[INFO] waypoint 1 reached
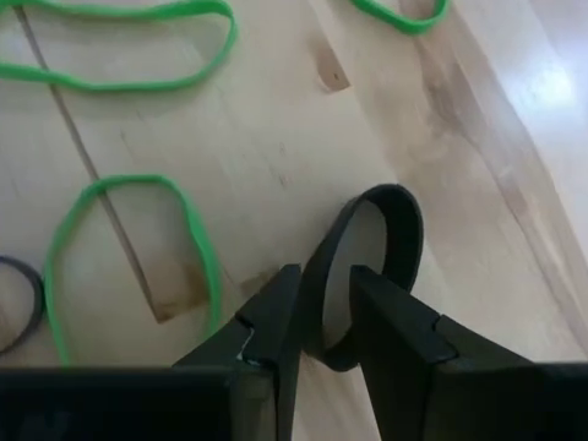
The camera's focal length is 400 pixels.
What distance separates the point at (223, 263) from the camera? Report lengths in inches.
4.7 in

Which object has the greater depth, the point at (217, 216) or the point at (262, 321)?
the point at (217, 216)

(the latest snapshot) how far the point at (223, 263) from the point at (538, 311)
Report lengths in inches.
4.4 in

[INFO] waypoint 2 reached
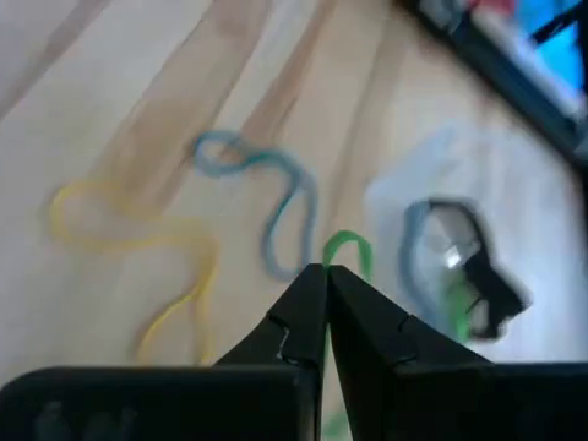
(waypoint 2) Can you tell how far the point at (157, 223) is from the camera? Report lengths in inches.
8.3 in

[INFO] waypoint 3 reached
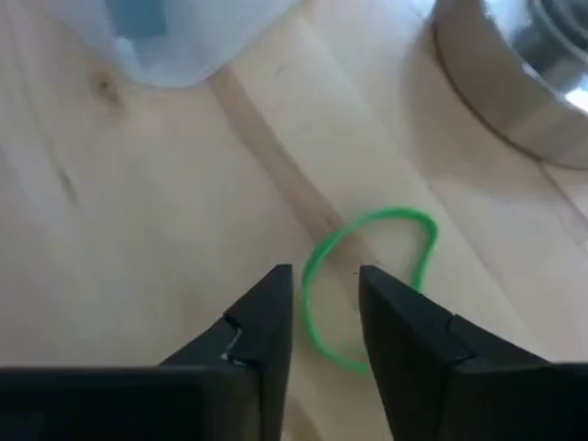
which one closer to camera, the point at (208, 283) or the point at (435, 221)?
the point at (208, 283)

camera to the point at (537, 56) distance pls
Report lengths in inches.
6.0 in

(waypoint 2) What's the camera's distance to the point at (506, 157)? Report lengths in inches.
17.4 in

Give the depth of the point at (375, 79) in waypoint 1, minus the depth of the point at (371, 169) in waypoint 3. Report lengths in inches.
-0.9 in

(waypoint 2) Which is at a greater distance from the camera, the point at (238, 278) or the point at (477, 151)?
the point at (477, 151)

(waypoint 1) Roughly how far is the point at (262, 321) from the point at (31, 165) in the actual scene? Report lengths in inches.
3.4 in

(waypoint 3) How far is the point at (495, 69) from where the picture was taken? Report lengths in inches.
6.4 in

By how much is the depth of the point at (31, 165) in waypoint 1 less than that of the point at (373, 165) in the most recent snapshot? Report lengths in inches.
2.0 in

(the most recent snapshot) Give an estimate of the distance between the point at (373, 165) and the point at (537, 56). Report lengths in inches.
3.0 in

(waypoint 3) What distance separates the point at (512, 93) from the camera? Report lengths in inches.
6.3 in

